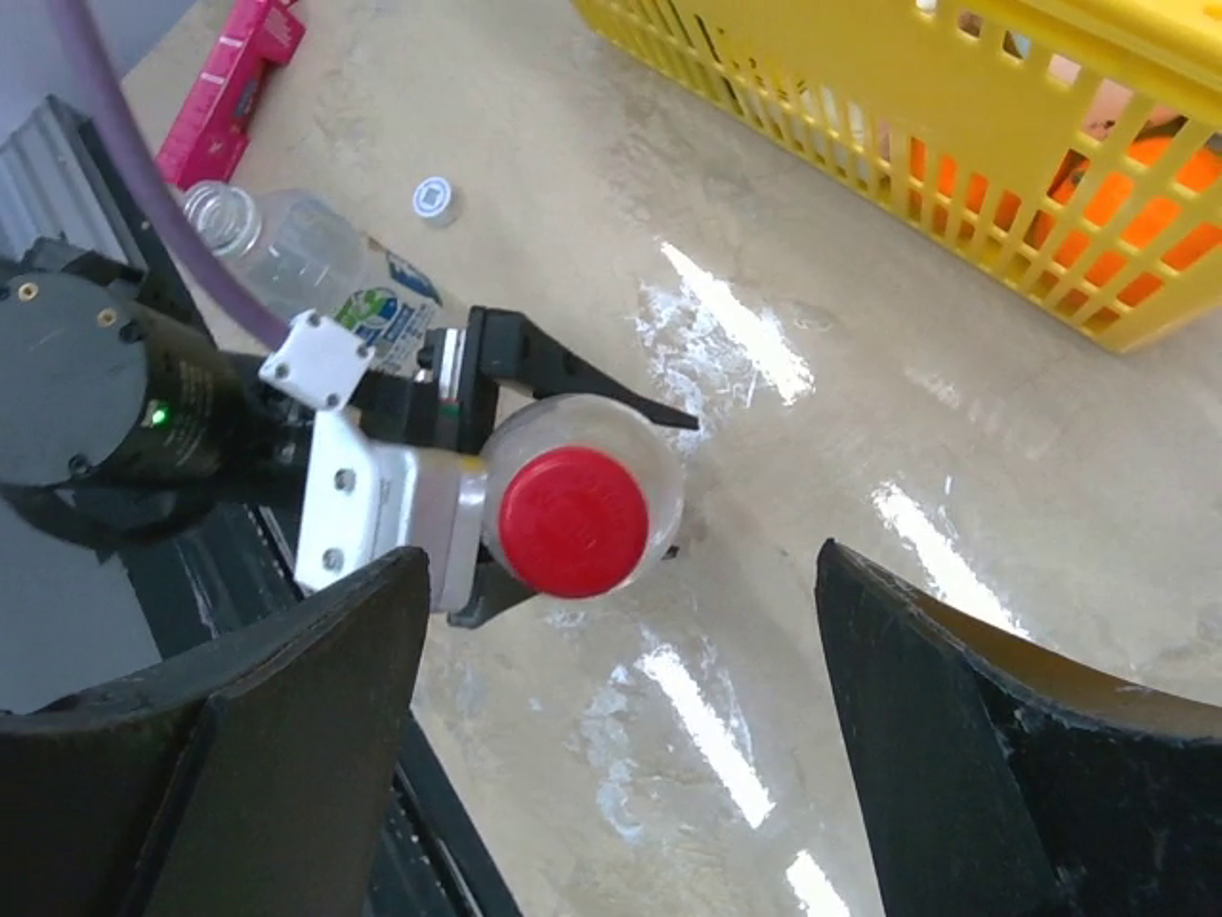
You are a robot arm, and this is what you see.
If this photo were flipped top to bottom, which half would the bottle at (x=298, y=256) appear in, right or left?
Left.
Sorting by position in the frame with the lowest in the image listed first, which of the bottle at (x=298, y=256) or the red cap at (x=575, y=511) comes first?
The red cap.
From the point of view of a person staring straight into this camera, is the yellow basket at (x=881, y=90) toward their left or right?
Left.
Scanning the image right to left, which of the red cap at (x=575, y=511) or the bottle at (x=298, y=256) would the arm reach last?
The bottle.
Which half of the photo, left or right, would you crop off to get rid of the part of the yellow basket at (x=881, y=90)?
Right.
